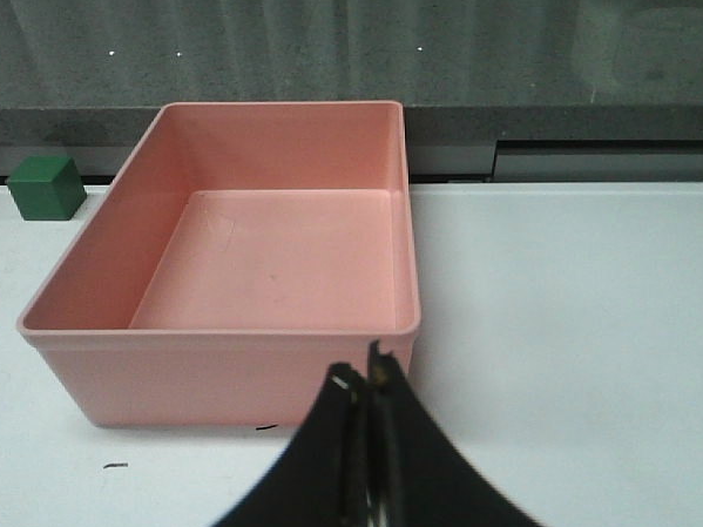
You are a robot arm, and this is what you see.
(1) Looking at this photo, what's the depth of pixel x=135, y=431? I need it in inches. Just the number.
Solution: 16.0
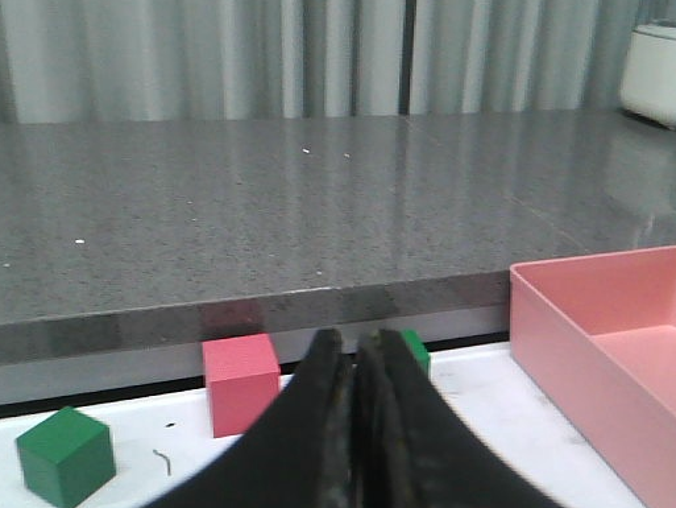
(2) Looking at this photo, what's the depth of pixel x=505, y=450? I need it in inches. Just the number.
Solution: 22.0
